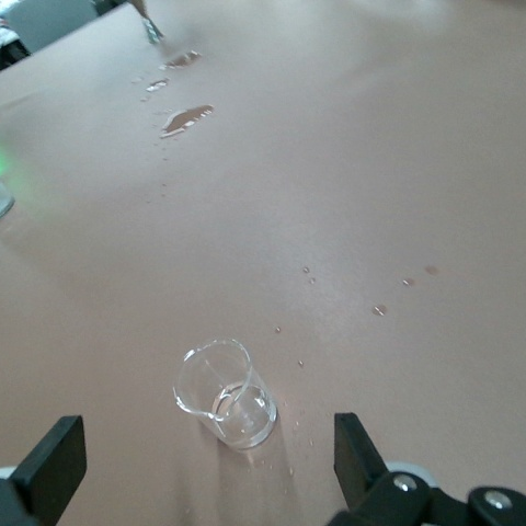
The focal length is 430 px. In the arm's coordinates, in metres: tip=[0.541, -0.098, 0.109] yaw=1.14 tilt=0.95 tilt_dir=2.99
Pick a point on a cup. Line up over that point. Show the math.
Cup: pixel (218, 388)
Where the gripper would land: (294, 500)
Offset right in the image ≈ -0.048 m
Offset up in the image ≈ 0.080 m
Image right, in the arm's axes = (cos(yaw), sin(yaw)) = (cos(1.14), sin(1.14)) = (0.418, 0.909)
Image up, in the arm's axes = (-sin(yaw), cos(yaw)) = (-0.909, 0.418)
Move = offset right × image right + offset up × image up = -0.048 × (0.418, 0.909) + 0.080 × (-0.909, 0.418) = (-0.093, -0.010) m
Target = tip + move = (0.541, -0.098) + (-0.093, -0.010) = (0.448, -0.108) m
Distance to move = √((-0.093)² + (-0.010)²) = 0.094 m
Already lined up (within 0.02 m)? 0.094 ≥ 0.02, so no
